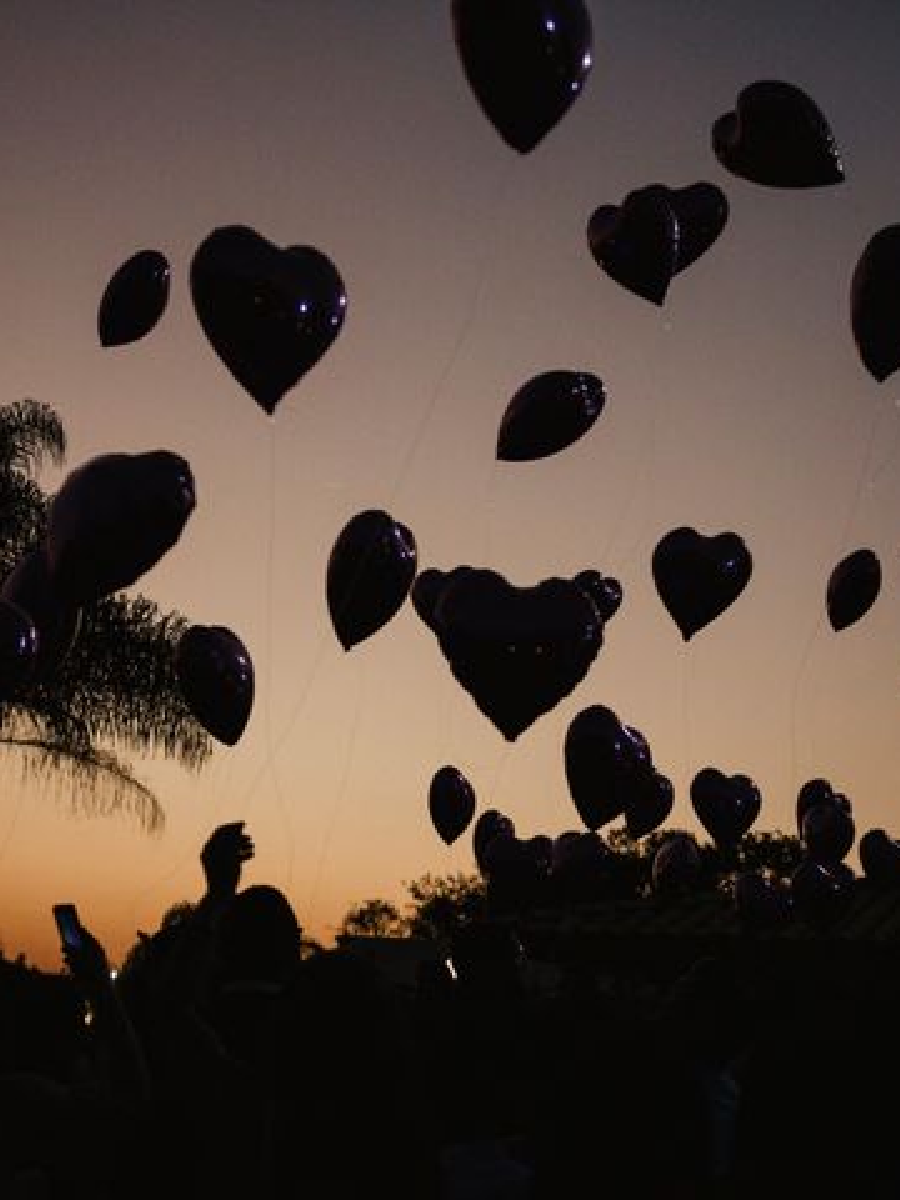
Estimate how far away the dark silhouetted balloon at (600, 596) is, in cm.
827.3
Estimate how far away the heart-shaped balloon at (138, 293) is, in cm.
591.8
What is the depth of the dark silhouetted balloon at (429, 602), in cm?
741.8
